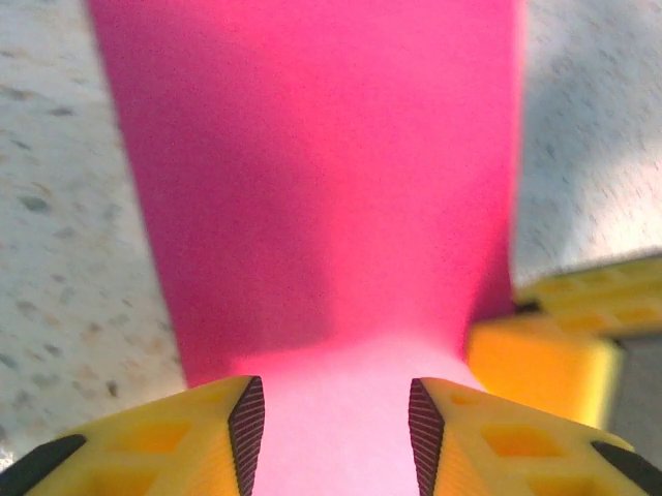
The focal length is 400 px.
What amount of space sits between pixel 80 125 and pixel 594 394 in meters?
0.119

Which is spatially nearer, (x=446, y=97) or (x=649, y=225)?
(x=446, y=97)

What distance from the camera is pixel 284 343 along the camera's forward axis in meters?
0.106

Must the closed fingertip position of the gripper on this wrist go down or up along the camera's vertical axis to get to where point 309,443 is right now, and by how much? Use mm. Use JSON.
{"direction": "down", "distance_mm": 22}

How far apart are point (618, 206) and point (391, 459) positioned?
0.587ft

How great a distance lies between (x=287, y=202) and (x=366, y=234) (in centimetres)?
2.4

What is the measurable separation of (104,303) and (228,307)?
0.087ft

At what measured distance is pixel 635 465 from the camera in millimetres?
56

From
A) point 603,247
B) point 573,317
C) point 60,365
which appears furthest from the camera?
point 603,247

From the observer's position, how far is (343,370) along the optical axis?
114 millimetres

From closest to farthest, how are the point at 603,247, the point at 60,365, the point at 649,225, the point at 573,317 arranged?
1. the point at 60,365
2. the point at 573,317
3. the point at 603,247
4. the point at 649,225

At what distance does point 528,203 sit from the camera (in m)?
0.163

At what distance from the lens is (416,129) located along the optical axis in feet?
0.365

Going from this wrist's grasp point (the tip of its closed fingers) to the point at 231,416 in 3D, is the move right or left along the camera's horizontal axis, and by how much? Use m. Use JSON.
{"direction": "left", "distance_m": 0.019}

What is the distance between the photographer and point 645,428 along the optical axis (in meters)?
0.085

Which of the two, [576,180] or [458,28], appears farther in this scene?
[576,180]

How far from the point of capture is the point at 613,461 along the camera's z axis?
0.056 m

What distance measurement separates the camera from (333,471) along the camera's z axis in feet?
0.403

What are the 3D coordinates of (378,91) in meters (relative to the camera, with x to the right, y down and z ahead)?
(0.012, -0.041, 0.105)

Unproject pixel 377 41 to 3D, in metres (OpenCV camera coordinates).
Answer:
(0.012, -0.053, 0.102)

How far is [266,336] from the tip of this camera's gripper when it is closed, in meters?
0.023

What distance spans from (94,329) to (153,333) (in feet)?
0.039

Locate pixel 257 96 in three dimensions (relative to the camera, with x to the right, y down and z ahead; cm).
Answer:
(-1.7, -3.4, 9.1)

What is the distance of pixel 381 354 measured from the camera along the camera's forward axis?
0.385 ft

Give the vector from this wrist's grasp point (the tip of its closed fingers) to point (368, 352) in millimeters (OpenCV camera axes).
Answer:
(10, -4, 23)

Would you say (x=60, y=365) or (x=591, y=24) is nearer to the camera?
(x=60, y=365)

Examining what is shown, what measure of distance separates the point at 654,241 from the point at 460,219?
0.680 feet
